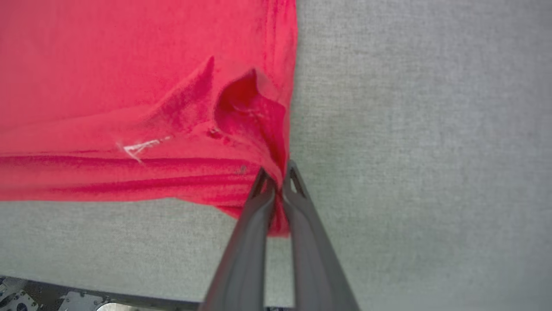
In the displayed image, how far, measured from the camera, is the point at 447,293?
12.9 centimetres

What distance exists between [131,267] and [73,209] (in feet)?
0.18

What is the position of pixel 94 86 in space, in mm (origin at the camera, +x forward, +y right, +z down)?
(122, -107, -40)

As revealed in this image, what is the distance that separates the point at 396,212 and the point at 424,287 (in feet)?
0.18

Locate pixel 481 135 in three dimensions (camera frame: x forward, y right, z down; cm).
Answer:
(12.2, 12.5, -1.1)

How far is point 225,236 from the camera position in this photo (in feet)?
0.43

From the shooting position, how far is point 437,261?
0.13m

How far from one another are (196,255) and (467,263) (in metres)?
0.17

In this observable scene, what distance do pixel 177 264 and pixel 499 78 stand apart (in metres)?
0.23

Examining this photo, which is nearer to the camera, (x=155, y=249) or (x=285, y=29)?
(x=285, y=29)

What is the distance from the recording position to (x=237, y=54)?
0.12 meters

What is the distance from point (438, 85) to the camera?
122mm

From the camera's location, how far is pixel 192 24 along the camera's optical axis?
0.385 feet

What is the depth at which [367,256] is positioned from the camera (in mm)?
128

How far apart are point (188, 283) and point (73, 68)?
151 millimetres

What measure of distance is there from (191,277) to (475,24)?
0.785 feet

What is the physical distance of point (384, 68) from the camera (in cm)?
12.3

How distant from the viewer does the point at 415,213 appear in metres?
0.13

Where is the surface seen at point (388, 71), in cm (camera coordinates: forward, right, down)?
(12.3, 6.7, -4.8)
